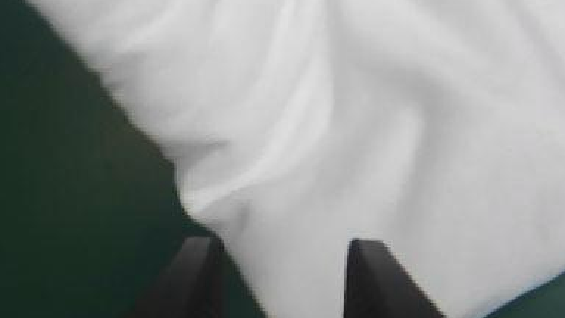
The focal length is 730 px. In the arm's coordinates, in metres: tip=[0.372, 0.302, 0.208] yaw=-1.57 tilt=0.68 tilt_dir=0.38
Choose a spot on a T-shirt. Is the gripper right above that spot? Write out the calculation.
T-shirt: at (395, 46)
Spot straight below the gripper: (385, 294)
Offset right in the image: about 0.005 m
Offset up in the image: about 0.085 m
Image right, in the arm's axes = (cos(yaw), sin(yaw)) = (cos(-1.57), sin(-1.57)) = (0.001, -1.000)
Image up, in the arm's axes = (-sin(yaw), cos(yaw)) = (1.000, 0.001)
Move = offset right * image right + offset up * image up = 0.005 * (0.001, -1.000) + 0.085 * (1.000, 0.001) = (0.085, -0.005) m
New position = tip + move = (0.372, 0.302) + (0.085, -0.005) = (0.457, 0.297) m
Length of the move = sqrt(0.085^2 + (-0.005)^2) = 0.085 m
Lined up (within 0.02 m)? 0.085 >= 0.02, so no
